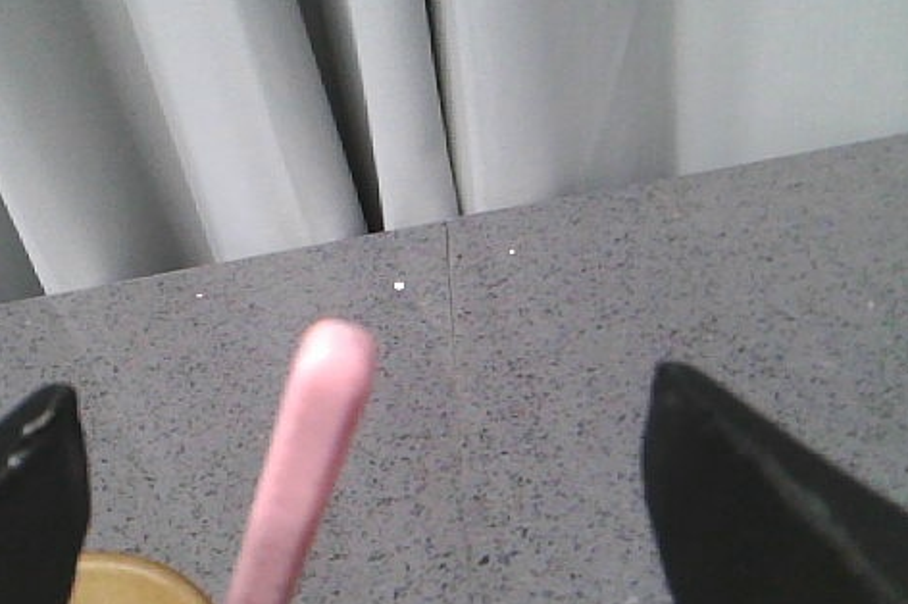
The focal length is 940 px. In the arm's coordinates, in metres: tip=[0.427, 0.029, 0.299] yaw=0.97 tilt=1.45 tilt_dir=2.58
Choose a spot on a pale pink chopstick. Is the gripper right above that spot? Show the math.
Pale pink chopstick: at (335, 356)
Where the gripper would land: below the picture
Offset right in the picture ≈ 0.003 m
Offset up in the picture ≈ -0.016 m, after correcting for the viewing angle (in raw pixels, the point is above the landing spot)
Picture right, in the arm's axes = (cos(yaw), sin(yaw)) = (cos(0.97), sin(0.97)) = (0.565, 0.825)
Picture up, in the arm's axes = (-sin(yaw), cos(yaw)) = (-0.825, 0.565)
Move = offset right · picture right + offset up · picture up = 0.003 · (0.565, 0.825) + (-0.016) · (-0.825, 0.565) = (0.015, -0.007) m
New position = tip + move = (0.427, 0.029) + (0.015, -0.007) = (0.442, 0.022) m
Length of the move = √(0.015² + (-0.007)²) = 0.017 m
Lined up (within 0.02 m)? 0.017 < 0.02, so yes
